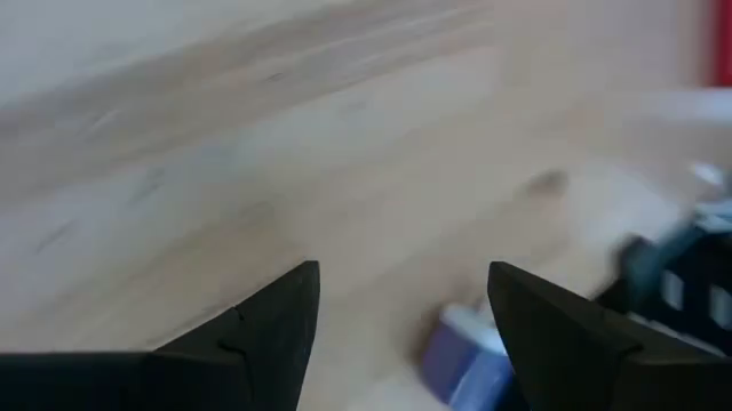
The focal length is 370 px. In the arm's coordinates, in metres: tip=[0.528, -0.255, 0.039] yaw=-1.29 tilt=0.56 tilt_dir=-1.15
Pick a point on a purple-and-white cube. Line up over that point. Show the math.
Purple-and-white cube: at (464, 354)
Going straight down, the gripper lands at: (358, 246)
Gap right in the image ≈ 0.036 m
Gap up in the image ≈ -0.046 m
Image right, in the arm's axes = (cos(yaw), sin(yaw)) = (cos(-1.29), sin(-1.29)) = (0.277, -0.961)
Image up, in the arm's axes = (-sin(yaw), cos(yaw)) = (0.961, 0.277)
Move = gap right * image right + gap up * image up = 0.036 * (0.277, -0.961) + (-0.046) * (0.961, 0.277) = (-0.034, -0.047) m
Target = tip + move = (0.528, -0.255) + (-0.034, -0.047) = (0.494, -0.302) m
Distance to move = sqrt((-0.034)^2 + (-0.047)^2) = 0.058 m
Lined up to begin with (within 0.02 m)? 0.058 >= 0.02, so no
